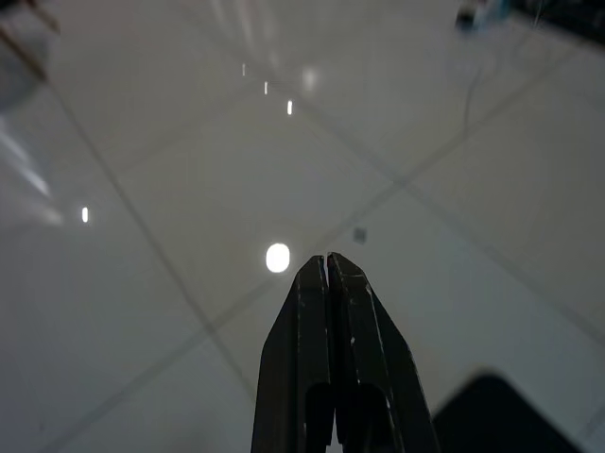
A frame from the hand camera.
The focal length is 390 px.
Tell me the distance between the point at (x=315, y=213) and the point at (x=486, y=21).
(A) 201 mm (B) 415 mm (C) 853 mm (D) 98 mm
(C)

I wonder if the point at (x=38, y=226) is further away from the camera than the point at (x=486, y=21).
(A) No (B) Yes
(A)

Is the gap between the camera and the point at (x=315, y=213) smaller than 2000 mm?
(A) No (B) Yes
(B)

What depth would a depth sensor at the camera report for the point at (x=112, y=335)?
(A) 388 mm (B) 1810 mm (C) 838 mm
(C)

From where this photo was taken, how far away is the point at (x=586, y=183)?
(A) 89 mm (B) 412 mm (C) 887 mm (D) 192 mm
(C)

quick q: the point at (x=441, y=151) under 470 mm from the cam?
(A) Yes (B) No
(B)

Find the depth of the point at (x=117, y=206).
(A) 971 mm (B) 209 mm (C) 451 mm (D) 97 mm
(A)

Distance from the point at (x=38, y=226) to the point at (x=117, y=206)?
(A) 95 mm (B) 206 mm
(B)

